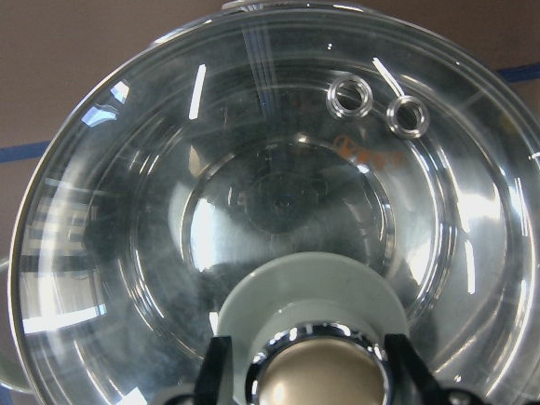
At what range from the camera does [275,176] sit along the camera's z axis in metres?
0.27

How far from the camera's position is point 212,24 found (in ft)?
0.53

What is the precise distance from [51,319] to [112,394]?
0.05m

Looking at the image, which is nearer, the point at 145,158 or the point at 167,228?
the point at 145,158

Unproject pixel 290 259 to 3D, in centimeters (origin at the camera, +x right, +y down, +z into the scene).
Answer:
(0.8, 2.1, 16.0)

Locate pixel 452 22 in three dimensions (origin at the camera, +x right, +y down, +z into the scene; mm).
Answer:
(121, -119, 279)

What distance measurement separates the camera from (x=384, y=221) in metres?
0.27

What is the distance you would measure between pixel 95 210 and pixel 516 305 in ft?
0.65

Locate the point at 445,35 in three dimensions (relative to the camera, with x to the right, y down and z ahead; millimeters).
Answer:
(117, -111, 281)

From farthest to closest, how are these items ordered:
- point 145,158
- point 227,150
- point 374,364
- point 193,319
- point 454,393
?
point 193,319
point 227,150
point 145,158
point 374,364
point 454,393

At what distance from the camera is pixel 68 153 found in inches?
6.60

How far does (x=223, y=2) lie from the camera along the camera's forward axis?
0.905ft

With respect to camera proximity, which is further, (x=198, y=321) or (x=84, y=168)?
(x=198, y=321)

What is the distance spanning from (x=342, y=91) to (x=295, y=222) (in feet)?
0.32

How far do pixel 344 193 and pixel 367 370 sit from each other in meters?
0.15

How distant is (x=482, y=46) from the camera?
28.3 centimetres

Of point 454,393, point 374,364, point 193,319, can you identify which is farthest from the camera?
point 193,319

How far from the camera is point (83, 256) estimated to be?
0.20m

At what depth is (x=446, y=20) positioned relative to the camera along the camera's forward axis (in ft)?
0.92

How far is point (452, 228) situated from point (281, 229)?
101 millimetres

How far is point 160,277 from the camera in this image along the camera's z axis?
259 mm

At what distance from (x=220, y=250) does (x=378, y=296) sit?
13.4 centimetres

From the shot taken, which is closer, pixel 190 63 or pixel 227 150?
pixel 190 63
